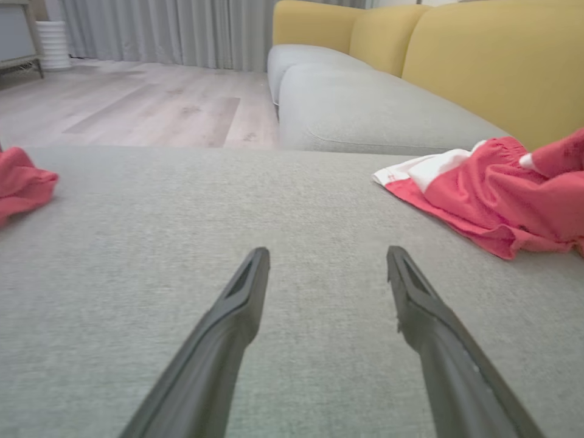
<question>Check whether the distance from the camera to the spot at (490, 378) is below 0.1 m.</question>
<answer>Yes.</answer>
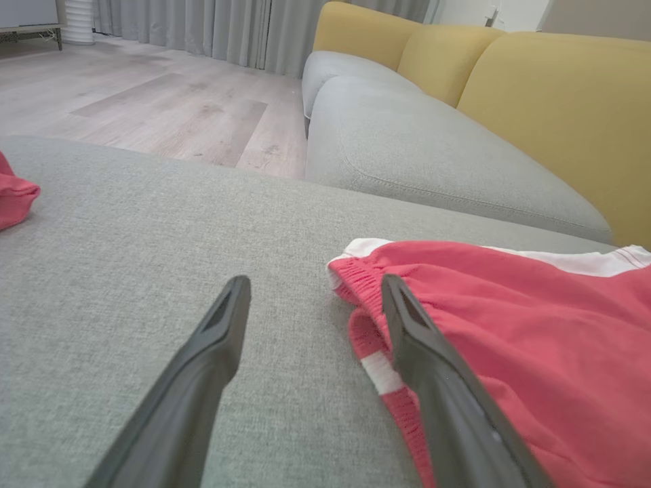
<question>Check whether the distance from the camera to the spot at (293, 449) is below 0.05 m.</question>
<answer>No.</answer>
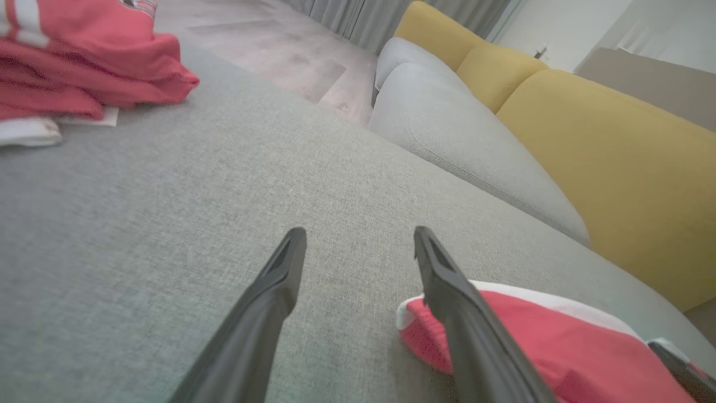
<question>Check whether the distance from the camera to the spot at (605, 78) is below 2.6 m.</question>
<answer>Yes.</answer>
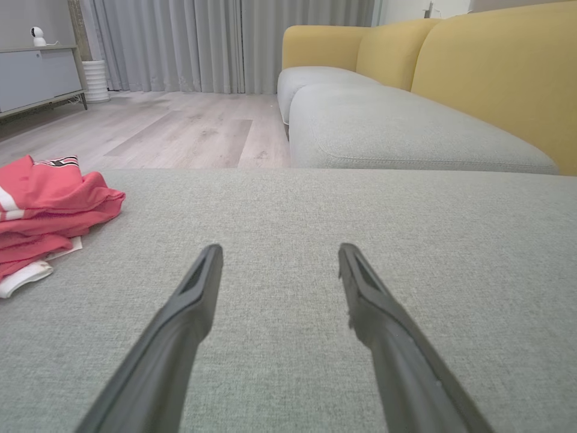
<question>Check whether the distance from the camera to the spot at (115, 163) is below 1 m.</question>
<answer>No.</answer>
